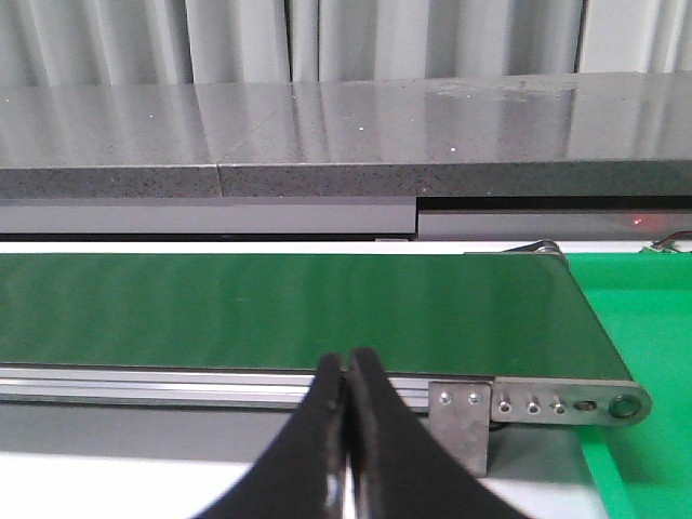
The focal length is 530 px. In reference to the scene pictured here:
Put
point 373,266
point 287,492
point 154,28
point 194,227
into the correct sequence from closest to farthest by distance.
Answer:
1. point 287,492
2. point 373,266
3. point 194,227
4. point 154,28

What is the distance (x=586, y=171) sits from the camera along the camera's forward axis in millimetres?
557

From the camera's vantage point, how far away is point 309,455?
0.074 metres

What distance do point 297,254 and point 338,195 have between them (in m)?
0.172

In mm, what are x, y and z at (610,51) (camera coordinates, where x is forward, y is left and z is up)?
(1084, -540, 395)

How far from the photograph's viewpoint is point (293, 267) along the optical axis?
0.422 metres

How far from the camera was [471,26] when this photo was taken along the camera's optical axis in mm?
1125

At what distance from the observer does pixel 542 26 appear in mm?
1102

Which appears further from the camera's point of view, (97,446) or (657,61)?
(657,61)

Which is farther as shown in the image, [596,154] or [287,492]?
[596,154]

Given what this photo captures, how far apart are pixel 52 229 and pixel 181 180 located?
19.3 centimetres

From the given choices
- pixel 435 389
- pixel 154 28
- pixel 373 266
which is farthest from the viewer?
pixel 154 28

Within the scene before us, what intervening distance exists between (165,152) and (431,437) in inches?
24.93

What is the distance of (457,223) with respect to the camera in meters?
0.612

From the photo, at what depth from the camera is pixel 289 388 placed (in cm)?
30.9

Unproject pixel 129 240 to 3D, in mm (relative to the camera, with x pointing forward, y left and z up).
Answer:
(661, 263, 8)

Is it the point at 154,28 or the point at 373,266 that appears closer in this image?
the point at 373,266

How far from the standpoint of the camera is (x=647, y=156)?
1.831ft

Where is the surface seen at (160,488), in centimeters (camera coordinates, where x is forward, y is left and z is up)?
(32.3, 10.9, -14.5)

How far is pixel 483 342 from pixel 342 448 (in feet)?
0.853

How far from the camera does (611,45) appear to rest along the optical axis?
1.079m

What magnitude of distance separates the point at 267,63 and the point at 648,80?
29.55 inches

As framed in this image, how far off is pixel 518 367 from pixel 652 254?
0.273m
